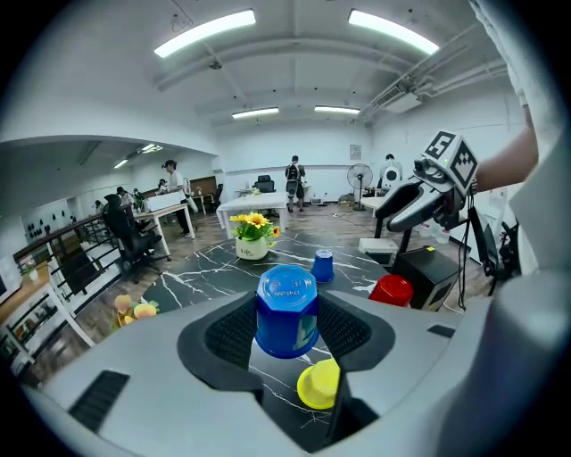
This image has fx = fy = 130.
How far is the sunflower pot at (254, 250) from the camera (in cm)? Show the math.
True span ≈ 12.2 cm
Opposite edges: (235, 249), (267, 248)
Span in pixels = √((267 − 235)² + (249 − 248)²) = 32 px
Distance = focal length × true span / span in pixels = 130 × 12.2 / 32 = 49.6 cm
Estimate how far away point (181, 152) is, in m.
4.08
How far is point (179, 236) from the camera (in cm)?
277.2
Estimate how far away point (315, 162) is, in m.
4.59
